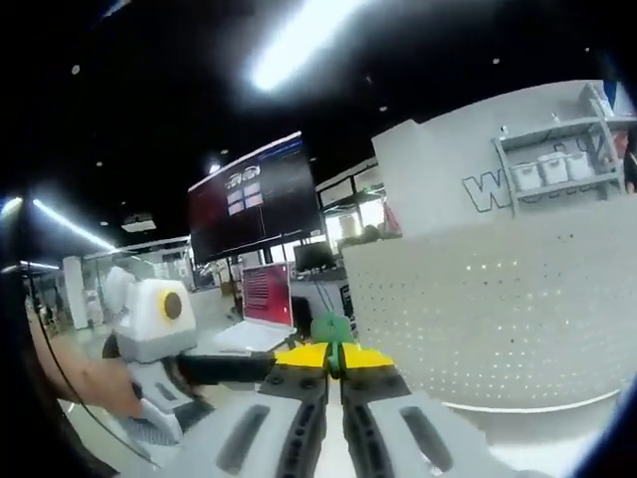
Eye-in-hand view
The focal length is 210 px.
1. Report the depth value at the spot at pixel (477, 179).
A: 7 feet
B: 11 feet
A
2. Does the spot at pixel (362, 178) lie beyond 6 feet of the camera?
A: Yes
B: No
A
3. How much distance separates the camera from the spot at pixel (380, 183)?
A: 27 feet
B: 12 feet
B
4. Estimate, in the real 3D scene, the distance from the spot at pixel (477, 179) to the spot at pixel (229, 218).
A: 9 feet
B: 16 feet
A
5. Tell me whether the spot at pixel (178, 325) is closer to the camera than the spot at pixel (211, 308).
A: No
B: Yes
B
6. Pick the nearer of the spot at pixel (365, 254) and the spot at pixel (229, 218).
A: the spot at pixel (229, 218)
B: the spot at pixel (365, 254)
B
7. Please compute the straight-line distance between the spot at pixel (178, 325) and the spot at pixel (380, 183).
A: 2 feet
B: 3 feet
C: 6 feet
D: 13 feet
D
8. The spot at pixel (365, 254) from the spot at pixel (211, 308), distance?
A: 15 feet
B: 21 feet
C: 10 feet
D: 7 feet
A
